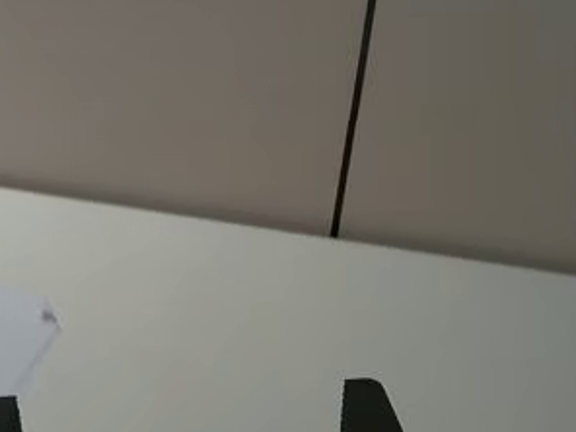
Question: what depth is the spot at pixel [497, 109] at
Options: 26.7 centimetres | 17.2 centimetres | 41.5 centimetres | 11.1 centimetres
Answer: 41.5 centimetres

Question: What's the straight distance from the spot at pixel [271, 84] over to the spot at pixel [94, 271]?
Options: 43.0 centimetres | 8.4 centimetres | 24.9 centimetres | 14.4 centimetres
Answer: 14.4 centimetres

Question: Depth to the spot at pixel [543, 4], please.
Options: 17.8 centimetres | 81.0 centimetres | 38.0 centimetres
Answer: 38.0 centimetres

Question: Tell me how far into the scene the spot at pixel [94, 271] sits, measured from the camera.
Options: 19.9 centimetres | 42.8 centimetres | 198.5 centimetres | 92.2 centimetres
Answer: 42.8 centimetres

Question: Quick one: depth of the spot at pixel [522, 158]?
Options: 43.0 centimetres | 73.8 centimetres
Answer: 43.0 centimetres

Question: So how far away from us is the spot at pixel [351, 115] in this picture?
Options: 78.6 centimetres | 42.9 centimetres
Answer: 42.9 centimetres

